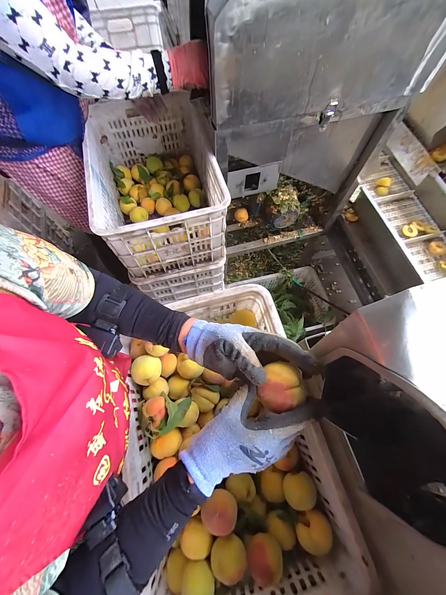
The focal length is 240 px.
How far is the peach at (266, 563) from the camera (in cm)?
42.1
